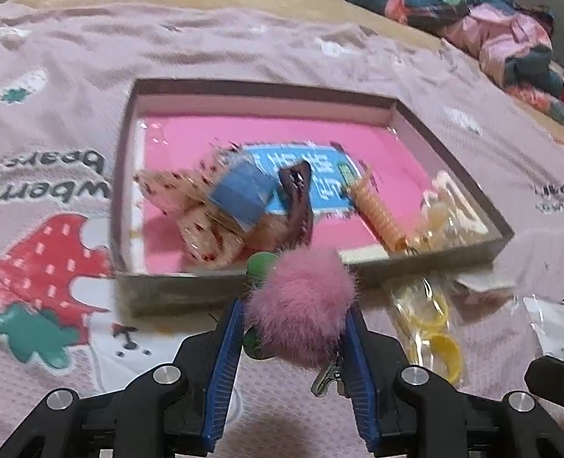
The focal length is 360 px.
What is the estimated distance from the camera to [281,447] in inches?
6.08

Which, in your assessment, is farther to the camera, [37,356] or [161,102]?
[161,102]

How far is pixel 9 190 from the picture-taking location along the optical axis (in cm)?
22.1

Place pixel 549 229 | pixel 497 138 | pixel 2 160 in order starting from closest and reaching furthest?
pixel 2 160
pixel 549 229
pixel 497 138

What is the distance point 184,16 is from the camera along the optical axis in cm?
53.8

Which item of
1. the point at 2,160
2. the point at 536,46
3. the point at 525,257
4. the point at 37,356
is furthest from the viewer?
the point at 536,46

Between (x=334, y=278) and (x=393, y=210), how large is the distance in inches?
8.38

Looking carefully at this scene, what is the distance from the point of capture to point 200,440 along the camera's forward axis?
0.214 ft

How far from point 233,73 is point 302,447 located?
397mm

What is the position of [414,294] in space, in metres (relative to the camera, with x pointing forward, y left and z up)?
(0.220, -0.086, -0.043)

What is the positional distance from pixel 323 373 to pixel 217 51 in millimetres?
429

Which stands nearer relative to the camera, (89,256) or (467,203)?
(89,256)

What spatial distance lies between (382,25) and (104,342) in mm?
1074

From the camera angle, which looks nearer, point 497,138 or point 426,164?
point 426,164

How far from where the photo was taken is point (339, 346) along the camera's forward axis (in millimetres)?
105

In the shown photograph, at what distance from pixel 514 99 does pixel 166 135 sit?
878 millimetres

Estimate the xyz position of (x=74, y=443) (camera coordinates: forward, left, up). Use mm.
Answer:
(57, 44, -46)

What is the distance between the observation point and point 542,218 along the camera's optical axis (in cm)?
35.5

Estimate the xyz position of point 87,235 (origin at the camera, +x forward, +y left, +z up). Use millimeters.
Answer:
(218, 131, -5)

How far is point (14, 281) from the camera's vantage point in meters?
0.175

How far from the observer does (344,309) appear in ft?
0.348

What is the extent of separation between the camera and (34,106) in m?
0.284

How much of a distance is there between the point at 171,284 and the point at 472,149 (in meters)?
0.406
